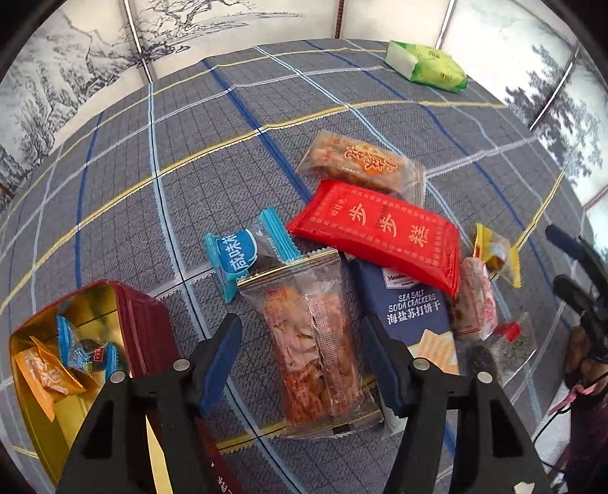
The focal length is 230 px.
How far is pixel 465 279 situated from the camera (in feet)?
0.391

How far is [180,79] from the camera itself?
25.5cm

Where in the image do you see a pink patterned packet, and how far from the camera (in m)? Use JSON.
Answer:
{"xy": [475, 300], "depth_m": 0.113}

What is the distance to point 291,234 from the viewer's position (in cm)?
15.5

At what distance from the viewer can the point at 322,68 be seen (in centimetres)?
26.2

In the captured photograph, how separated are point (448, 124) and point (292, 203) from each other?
0.251 meters

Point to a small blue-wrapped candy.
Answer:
(81, 355)

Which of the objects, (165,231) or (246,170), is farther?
(246,170)

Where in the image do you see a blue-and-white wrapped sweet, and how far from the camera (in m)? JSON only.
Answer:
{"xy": [247, 254], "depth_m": 0.124}

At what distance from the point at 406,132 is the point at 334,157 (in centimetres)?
11.7

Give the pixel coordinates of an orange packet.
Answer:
[41, 374]

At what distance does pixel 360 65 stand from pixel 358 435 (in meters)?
0.458

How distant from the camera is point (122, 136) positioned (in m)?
0.202

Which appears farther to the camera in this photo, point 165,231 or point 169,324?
point 165,231

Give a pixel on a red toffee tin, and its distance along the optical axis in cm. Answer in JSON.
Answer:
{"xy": [141, 327], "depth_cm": 9.4}

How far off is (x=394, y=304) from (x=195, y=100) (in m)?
0.308

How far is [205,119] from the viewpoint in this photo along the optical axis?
20.5 cm

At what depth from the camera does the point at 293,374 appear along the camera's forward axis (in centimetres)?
10.5

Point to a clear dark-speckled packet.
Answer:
[509, 346]

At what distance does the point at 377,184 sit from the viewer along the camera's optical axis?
0.159m

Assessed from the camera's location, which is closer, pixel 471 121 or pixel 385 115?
pixel 385 115

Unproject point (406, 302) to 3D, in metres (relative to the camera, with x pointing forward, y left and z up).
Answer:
(0.126, -0.061, -0.026)

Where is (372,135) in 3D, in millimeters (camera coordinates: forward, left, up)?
(201, -69, 121)
